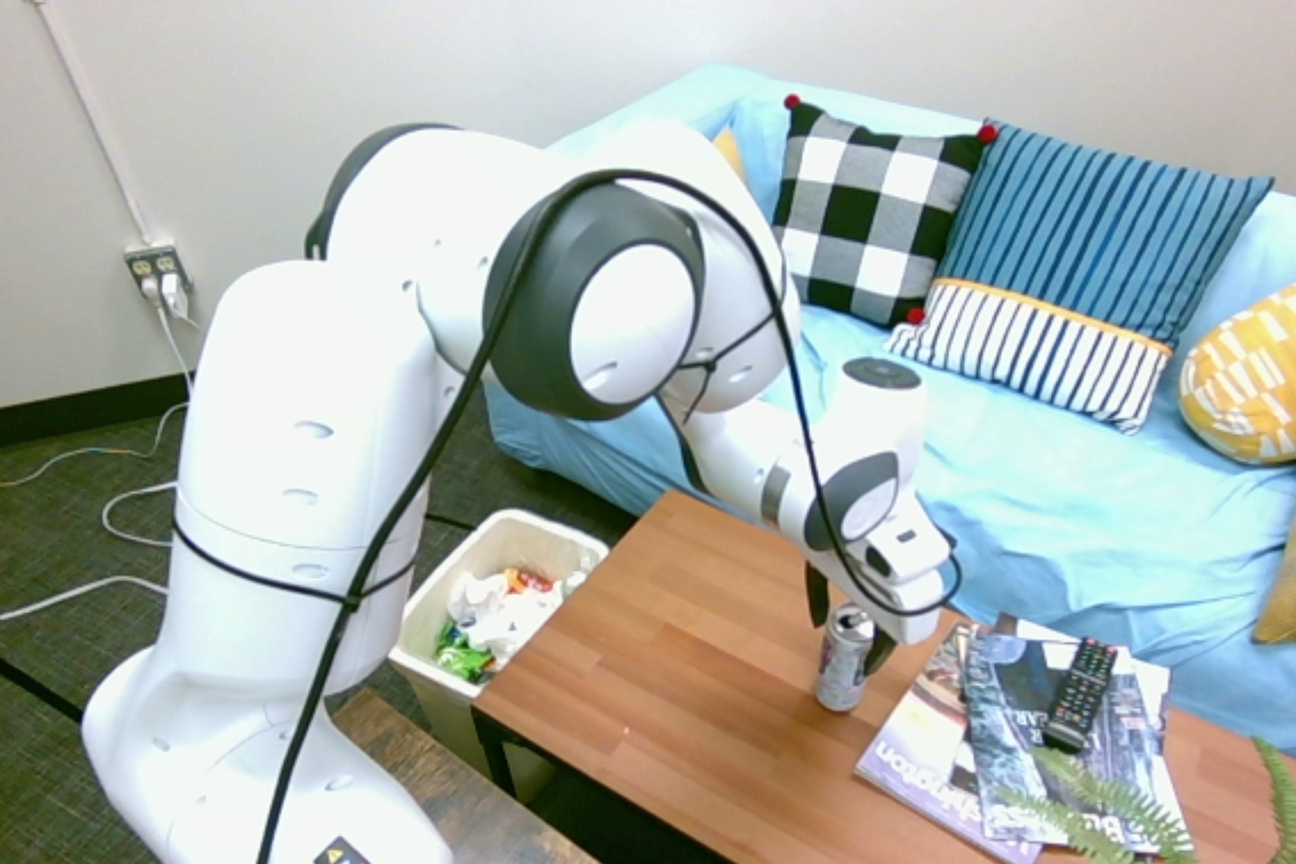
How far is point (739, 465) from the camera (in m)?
0.77
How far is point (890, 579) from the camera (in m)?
0.82
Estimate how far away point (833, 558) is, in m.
0.92
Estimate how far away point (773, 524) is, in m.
0.77
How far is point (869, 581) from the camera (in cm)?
87.8
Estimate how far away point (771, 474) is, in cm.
74.8
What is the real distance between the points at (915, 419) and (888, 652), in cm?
27.7
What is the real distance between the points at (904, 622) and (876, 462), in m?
0.18
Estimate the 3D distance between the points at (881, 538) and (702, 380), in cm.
34.1
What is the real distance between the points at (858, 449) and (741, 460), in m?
0.10
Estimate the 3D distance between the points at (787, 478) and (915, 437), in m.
0.13
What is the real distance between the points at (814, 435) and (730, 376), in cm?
22.0
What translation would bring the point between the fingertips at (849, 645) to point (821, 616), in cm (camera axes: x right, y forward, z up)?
-2.7, 1.3, 3.2
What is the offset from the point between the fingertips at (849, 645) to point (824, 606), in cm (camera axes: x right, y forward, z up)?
-2.6, 0.5, 4.2
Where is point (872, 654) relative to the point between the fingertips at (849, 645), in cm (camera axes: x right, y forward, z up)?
1.0, -6.0, -0.3
